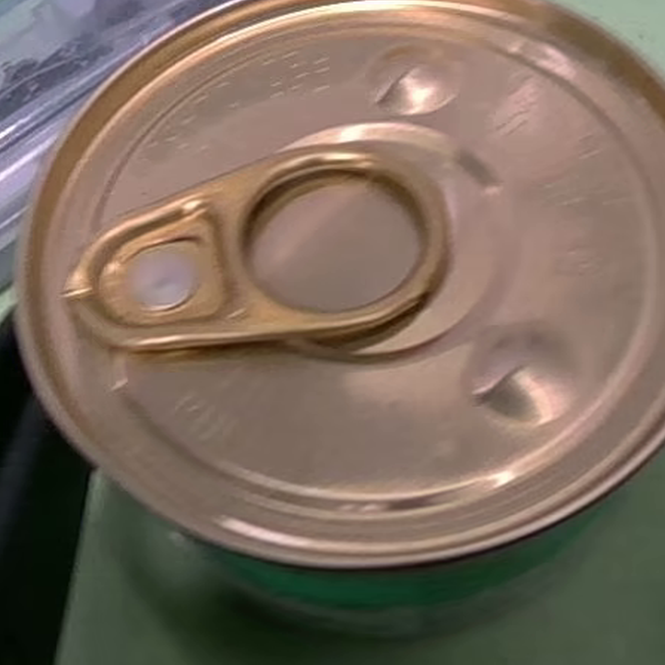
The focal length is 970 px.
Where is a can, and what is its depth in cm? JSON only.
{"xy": [380, 272], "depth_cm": 9.4}
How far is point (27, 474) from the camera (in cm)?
9.0
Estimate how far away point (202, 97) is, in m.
0.105
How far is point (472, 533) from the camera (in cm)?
8.2
